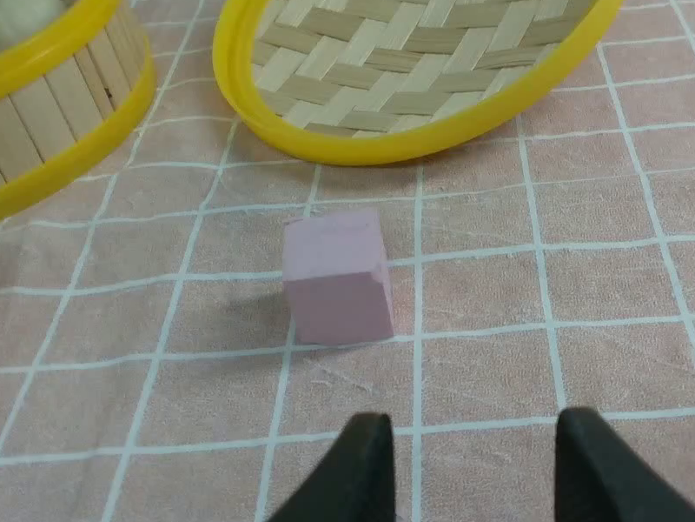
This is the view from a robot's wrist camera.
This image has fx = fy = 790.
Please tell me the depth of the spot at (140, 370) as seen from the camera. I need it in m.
0.302
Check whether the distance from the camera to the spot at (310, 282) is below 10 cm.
no
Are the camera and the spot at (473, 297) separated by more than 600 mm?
no
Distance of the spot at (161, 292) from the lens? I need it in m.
0.331
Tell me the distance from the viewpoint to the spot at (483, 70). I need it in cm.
38.0
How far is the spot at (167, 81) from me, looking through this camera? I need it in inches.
18.2
